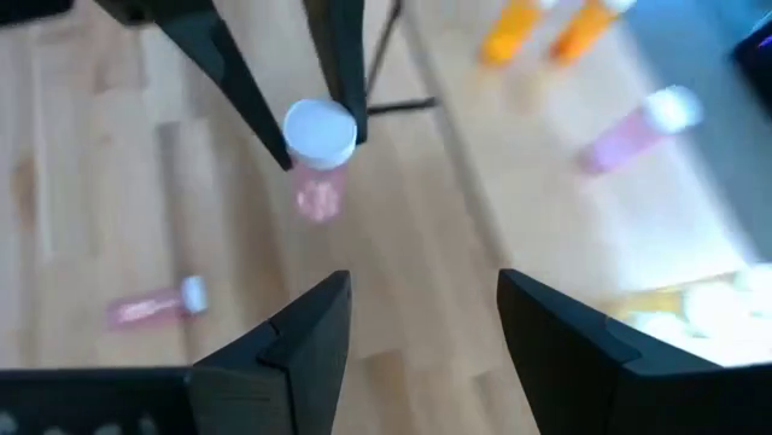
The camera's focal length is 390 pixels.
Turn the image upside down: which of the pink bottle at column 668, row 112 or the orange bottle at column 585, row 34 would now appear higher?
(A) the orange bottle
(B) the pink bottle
(B)
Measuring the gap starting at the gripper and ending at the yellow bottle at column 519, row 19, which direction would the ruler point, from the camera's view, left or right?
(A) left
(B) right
(B)
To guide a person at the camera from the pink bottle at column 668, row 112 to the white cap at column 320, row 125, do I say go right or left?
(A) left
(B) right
(A)
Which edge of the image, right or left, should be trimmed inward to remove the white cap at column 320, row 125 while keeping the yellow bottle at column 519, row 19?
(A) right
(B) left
(B)
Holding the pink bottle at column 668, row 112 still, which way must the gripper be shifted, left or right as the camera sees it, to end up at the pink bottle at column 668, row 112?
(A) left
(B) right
(B)
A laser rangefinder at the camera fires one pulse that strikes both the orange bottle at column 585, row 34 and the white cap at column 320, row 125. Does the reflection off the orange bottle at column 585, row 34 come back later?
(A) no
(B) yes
(B)
